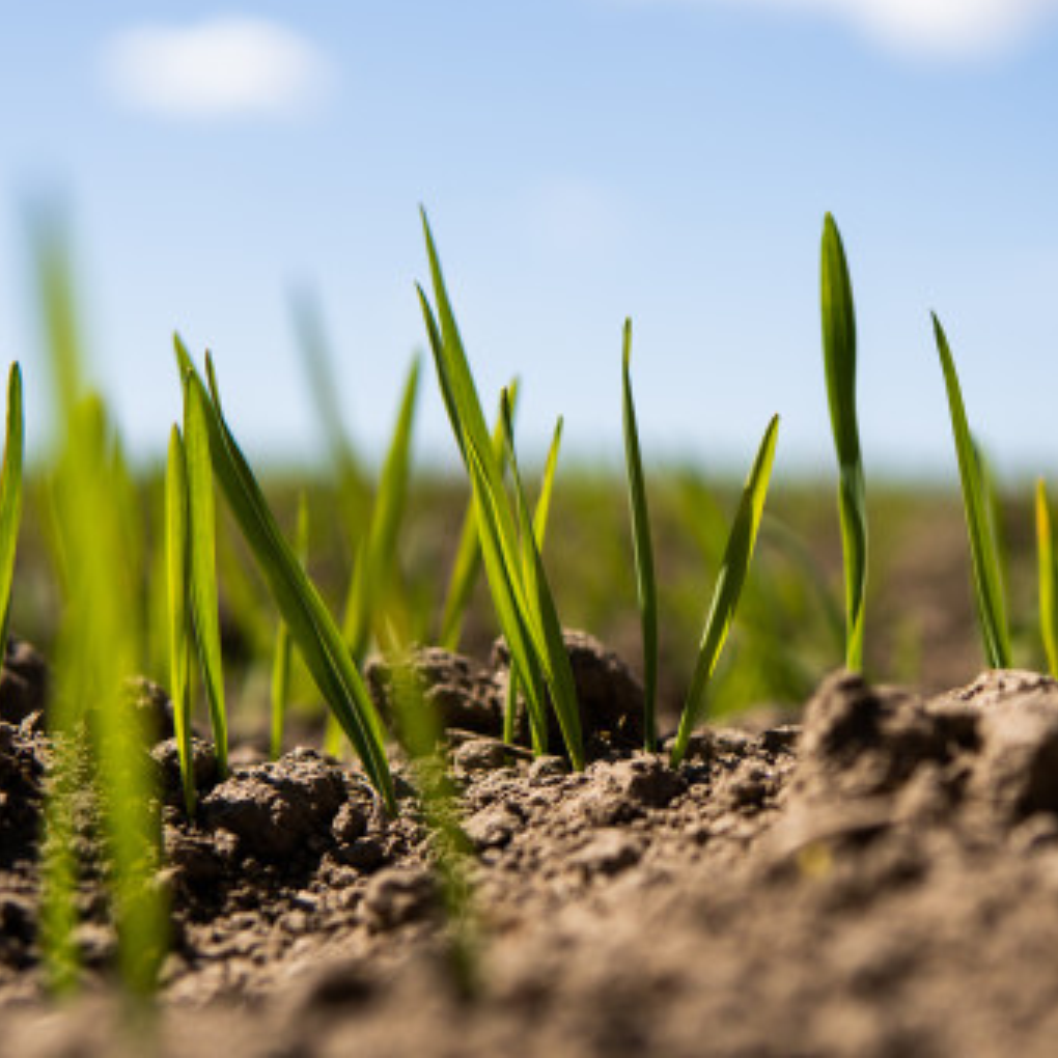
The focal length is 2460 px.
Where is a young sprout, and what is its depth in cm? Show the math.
Location: (505, 530)
Edges: (424, 213), (580, 767)
Span in the image = √((580 - 424)² + (767 - 213)²) = 576 px
Physical span ≈ 9.0 cm
Distance from the camera = focal length · physical span / span in the image = 2460 · 9.0 / 576 = 38.4 cm
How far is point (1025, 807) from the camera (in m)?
0.30
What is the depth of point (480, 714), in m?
0.43
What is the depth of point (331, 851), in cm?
36.7
